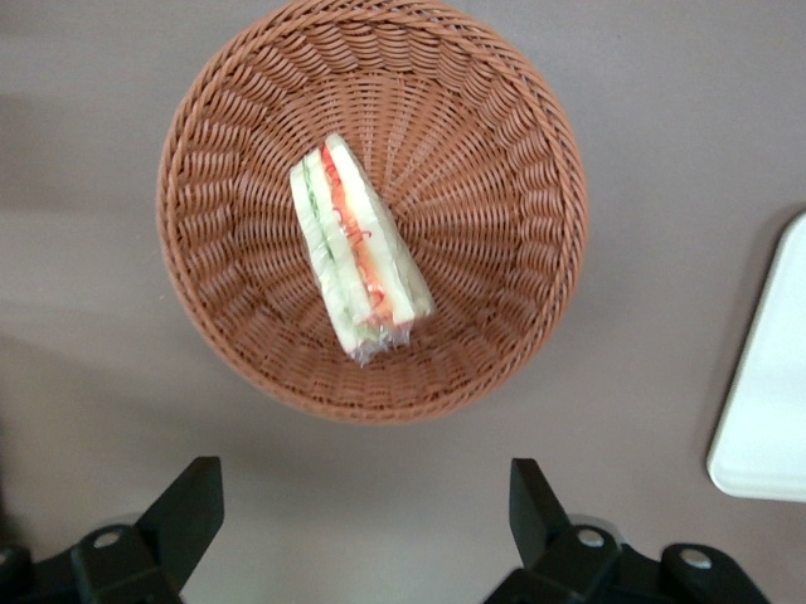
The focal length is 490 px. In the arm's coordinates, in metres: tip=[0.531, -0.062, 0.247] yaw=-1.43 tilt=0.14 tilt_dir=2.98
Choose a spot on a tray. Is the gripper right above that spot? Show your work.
Tray: at (768, 404)
Spot straight below the gripper: (392, 335)
Gap right in the picture ≈ 0.319 m
Gap up in the picture ≈ -0.110 m
Picture right, in the arm's axes = (cos(yaw), sin(yaw)) = (cos(-1.43), sin(-1.43)) = (0.140, -0.990)
Picture up, in the arm's axes = (-sin(yaw), cos(yaw)) = (0.990, 0.140)
Move = gap right * picture right + gap up * picture up = 0.319 * (0.140, -0.990) + (-0.110) * (0.990, 0.140) = (-0.064, -0.331) m
Target = tip + move = (0.531, -0.062) + (-0.064, -0.331) = (0.467, -0.393) m
Distance to move = sqrt((-0.064)^2 + (-0.331)^2) = 0.337 m
Lined up (within 0.02 m)? 0.337 >= 0.02, so no
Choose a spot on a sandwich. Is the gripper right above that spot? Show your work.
Sandwich: at (355, 267)
Spot straight below the gripper: (392, 335)
Gap right in the picture ≈ -0.022 m
Gap up in the picture ≈ 0.036 m
Picture right, in the arm's axes = (cos(yaw), sin(yaw)) = (cos(-1.43), sin(-1.43)) = (0.140, -0.990)
Picture up, in the arm's axes = (-sin(yaw), cos(yaw)) = (0.990, 0.140)
Move = gap right * picture right + gap up * picture up = -0.022 * (0.140, -0.990) + 0.036 * (0.990, 0.140) = (0.033, 0.027) m
Target = tip + move = (0.531, -0.062) + (0.033, 0.027) = (0.564, -0.035) m
Distance to move = sqrt(0.033^2 + 0.027^2) = 0.043 m
Lined up (within 0.02 m)? 0.043 >= 0.02, so no
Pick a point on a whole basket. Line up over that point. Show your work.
Whole basket: at (504, 327)
Spot straight below the gripper: (392, 335)
Gap right in the picture ≈ 0.079 m
Gap up in the picture ≈ -0.026 m
Picture right, in the arm's axes = (cos(yaw), sin(yaw)) = (cos(-1.43), sin(-1.43)) = (0.140, -0.990)
Picture up, in the arm's axes = (-sin(yaw), cos(yaw)) = (0.990, 0.140)
Move = gap right * picture right + gap up * picture up = 0.079 * (0.140, -0.990) + (-0.026) * (0.990, 0.140) = (-0.015, -0.082) m
Target = tip + move = (0.531, -0.062) + (-0.015, -0.082) = (0.516, -0.144) m
Distance to move = sqrt((-0.015)^2 + (-0.082)^2) = 0.083 m
Lined up already (within 0.02 m)? 0.083 >= 0.02, so no
